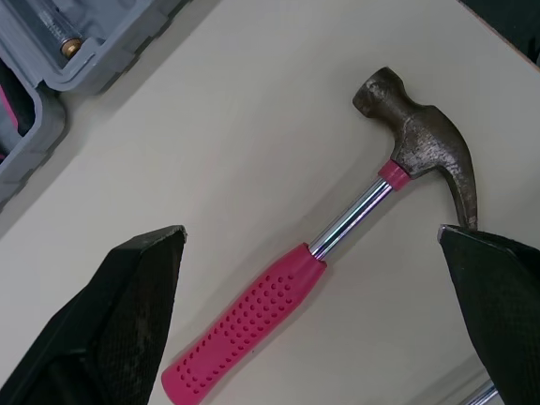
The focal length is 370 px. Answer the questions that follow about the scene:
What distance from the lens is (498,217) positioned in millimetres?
150

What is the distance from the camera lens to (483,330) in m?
0.080

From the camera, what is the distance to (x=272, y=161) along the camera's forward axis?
17.5cm

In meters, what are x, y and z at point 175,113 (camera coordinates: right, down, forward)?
(-0.047, -0.044, 0.185)

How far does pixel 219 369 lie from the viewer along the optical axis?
6.68 inches

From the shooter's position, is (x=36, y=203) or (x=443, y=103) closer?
(x=443, y=103)

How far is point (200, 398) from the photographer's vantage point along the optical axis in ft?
0.571

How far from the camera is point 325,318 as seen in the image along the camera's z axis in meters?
0.168

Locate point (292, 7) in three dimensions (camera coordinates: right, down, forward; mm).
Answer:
(11, -91, 171)

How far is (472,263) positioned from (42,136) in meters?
0.201

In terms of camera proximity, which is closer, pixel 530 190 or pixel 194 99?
pixel 530 190

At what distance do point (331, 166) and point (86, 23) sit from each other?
0.476ft

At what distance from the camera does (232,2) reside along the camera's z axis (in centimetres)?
17.7

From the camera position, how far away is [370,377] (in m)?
0.163

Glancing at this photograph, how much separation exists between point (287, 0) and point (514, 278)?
15.5 cm

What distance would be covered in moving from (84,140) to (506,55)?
0.206 metres

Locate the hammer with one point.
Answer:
(262, 322)
